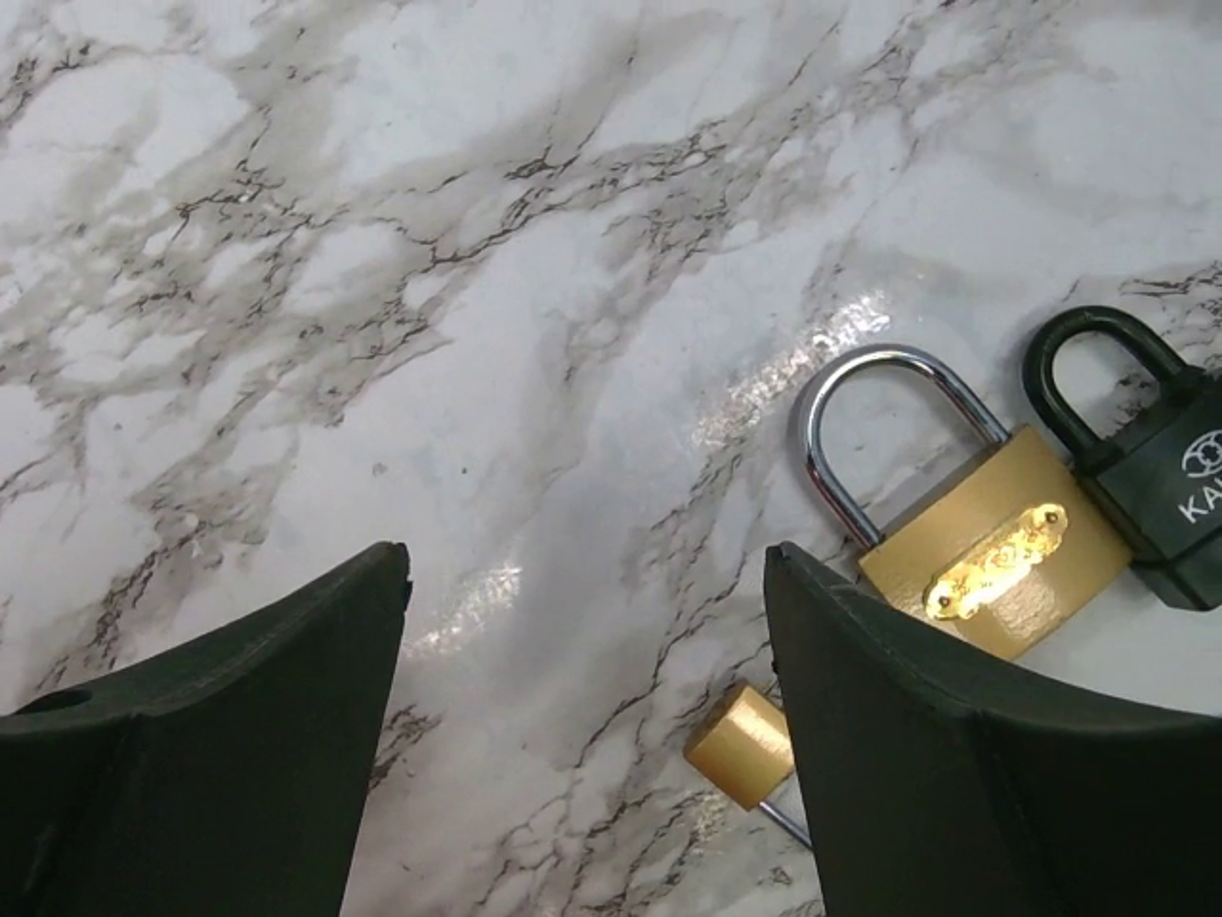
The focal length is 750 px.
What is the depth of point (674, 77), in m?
0.243
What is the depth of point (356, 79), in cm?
24.8
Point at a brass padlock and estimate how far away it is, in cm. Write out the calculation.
Position in the image: (1012, 549)
Edges: (833, 361), (1054, 627)
Apparent size = √((1054 − 833)² + (627 − 361)²) = 346 px
Real size ≈ 10.0 cm
Distance = focal length × real size ÷ apparent size = 750 × 10.0 ÷ 346 = 21.7 cm
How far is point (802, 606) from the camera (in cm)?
12.2
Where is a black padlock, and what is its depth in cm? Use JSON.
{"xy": [1152, 476], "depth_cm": 20.8}
